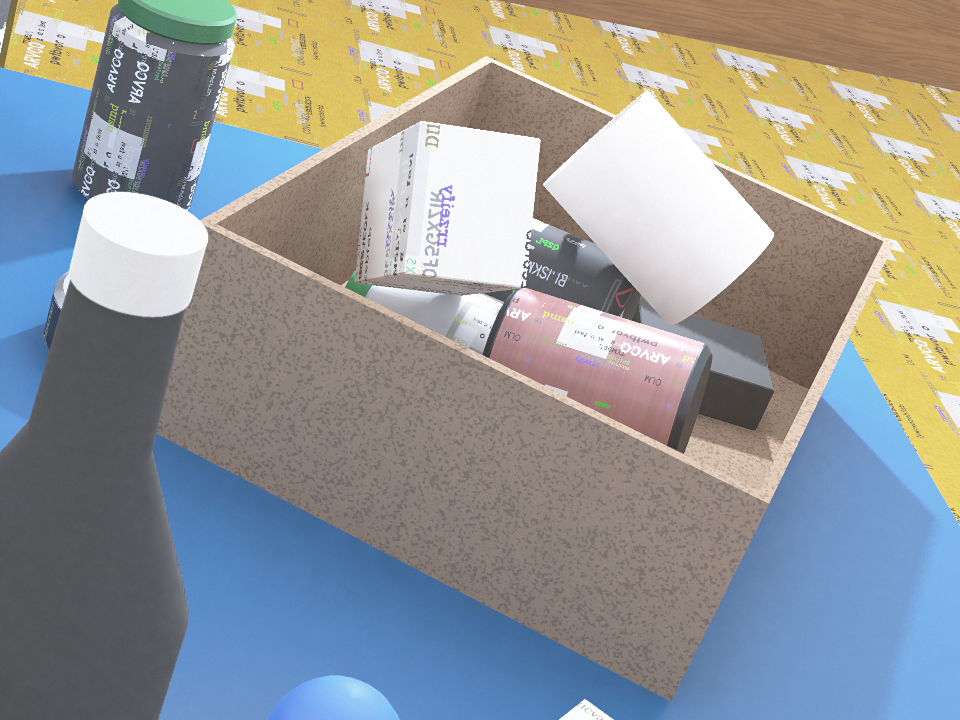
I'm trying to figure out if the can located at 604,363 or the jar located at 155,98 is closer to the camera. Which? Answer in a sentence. Of the can located at 604,363 and the jar located at 155,98, nearest the camera position is the can.
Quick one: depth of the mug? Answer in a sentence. The distance between the lens and the mug is 962 millimetres.
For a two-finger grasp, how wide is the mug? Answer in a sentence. Width-wise, the mug comes in at 78 millimetres.
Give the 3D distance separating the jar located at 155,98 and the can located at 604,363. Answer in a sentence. The Euclidean distance from the jar located at 155,98 to the can located at 604,363 measures 333 millimetres.
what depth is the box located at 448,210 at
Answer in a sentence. From the viewpoint of this photo, the box located at 448,210 is 857 millimetres away.
